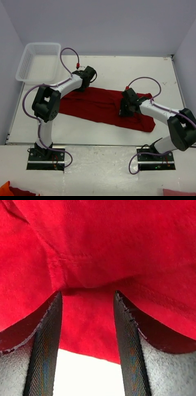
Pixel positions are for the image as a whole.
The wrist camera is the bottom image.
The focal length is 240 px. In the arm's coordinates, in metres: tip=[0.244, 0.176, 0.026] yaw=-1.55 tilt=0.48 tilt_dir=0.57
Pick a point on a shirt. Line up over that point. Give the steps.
Shirt: pixel (104, 204)
Where the gripper would land: (90, 287)
Error right in the picture ≈ 0.010 m
Error up in the picture ≈ 0.056 m
Picture right, in the arm's axes = (cos(yaw), sin(yaw)) = (cos(-1.55), sin(-1.55)) = (0.021, -1.000)
Picture up, in the arm's axes = (-sin(yaw), cos(yaw)) = (1.000, 0.021)
Move = error right × picture right + error up × picture up = 0.010 × (0.021, -1.000) + 0.056 × (1.000, 0.021) = (0.056, -0.009) m
New position = tip + move = (0.244, 0.176) + (0.056, -0.009) = (0.300, 0.167) m
Distance to move = √(0.056² + (-0.009)²) = 0.057 m
Lined up already (within 0.02 m)? 0.057 ≥ 0.02, so no
